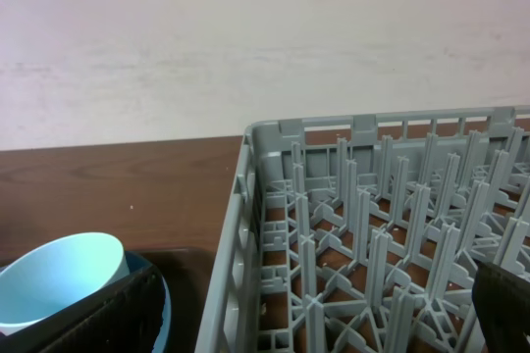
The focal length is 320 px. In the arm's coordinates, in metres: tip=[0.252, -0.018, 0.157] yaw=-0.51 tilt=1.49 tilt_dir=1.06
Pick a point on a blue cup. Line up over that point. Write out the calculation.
Blue cup: pixel (59, 270)
Going straight down, the gripper lands: below the image
Offset right in the image ≈ -0.188 m
Offset up in the image ≈ 0.101 m
Image right, in the arm's axes = (cos(yaw), sin(yaw)) = (cos(-0.51), sin(-0.51)) = (0.873, -0.488)
Image up, in the arm's axes = (-sin(yaw), cos(yaw)) = (0.488, 0.873)
Move = offset right · image right + offset up · image up = -0.188 · (0.873, -0.488) + 0.101 · (0.488, 0.873) = (-0.115, 0.180) m
Target = tip + move = (0.252, -0.018) + (-0.115, 0.180) = (0.137, 0.162) m
Length of the move = √((-0.115)² + 0.180²) = 0.214 m
Lined up before moving (within 0.02 m)? 0.214 ≥ 0.02, so no
